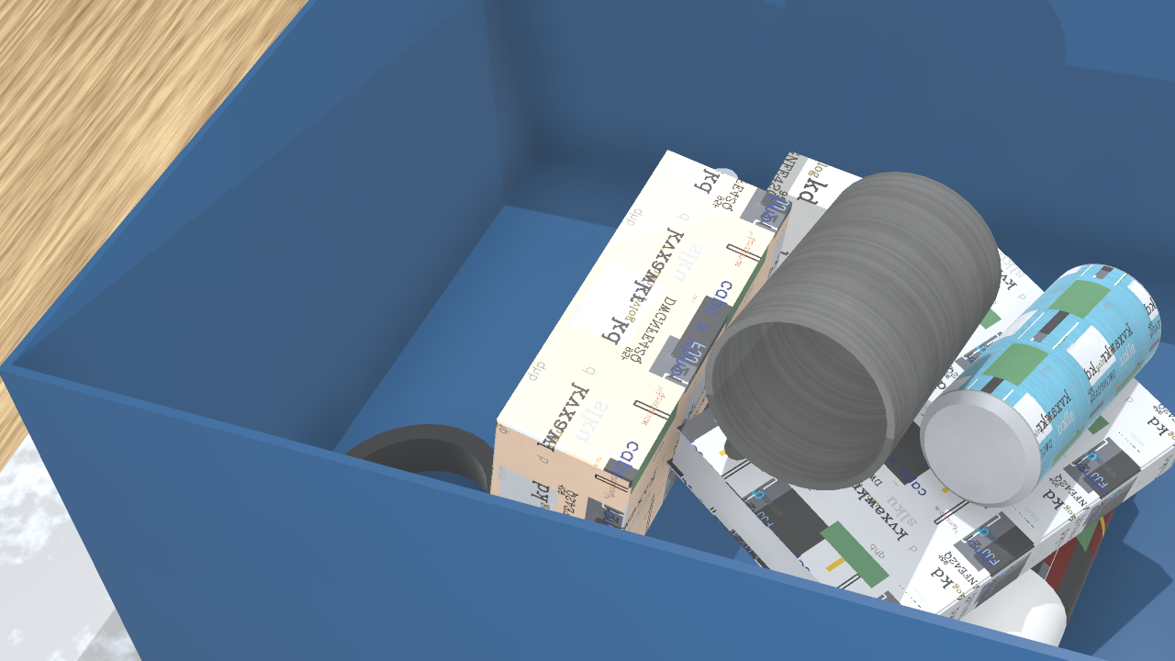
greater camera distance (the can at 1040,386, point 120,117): point 120,117
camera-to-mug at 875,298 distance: 0.856 metres
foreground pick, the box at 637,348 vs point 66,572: the box at 637,348
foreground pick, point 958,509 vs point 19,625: point 958,509
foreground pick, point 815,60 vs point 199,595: point 199,595
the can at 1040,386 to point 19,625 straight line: 0.513 metres
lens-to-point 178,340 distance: 1.027 metres
